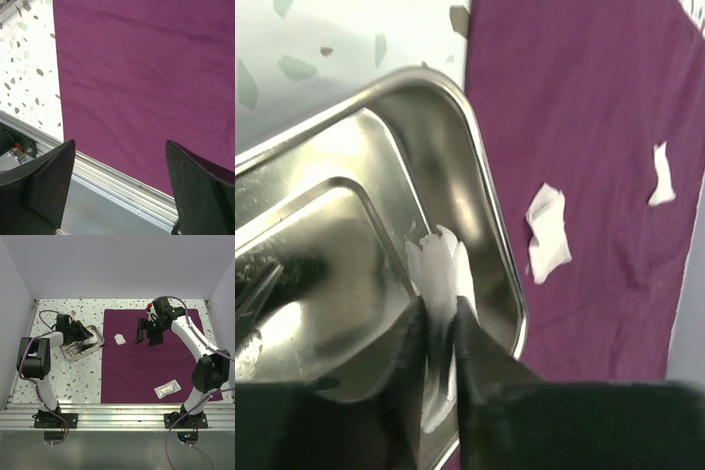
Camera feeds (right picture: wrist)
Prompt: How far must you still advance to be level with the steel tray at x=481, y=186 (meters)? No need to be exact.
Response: 0.04 m.

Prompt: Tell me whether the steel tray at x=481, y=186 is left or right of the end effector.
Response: Right.

